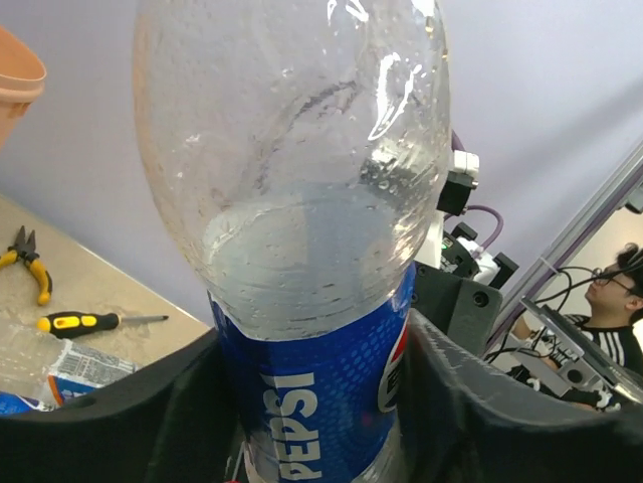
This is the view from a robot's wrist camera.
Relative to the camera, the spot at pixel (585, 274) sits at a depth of 73.3 cm.
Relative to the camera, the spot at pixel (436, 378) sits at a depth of 8.9 cm.
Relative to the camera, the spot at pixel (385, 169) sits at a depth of 7.8 cm.
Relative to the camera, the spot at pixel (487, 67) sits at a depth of 66.1 cm.
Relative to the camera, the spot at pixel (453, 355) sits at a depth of 9.8 cm.
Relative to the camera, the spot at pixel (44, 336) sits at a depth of 42.3 cm.
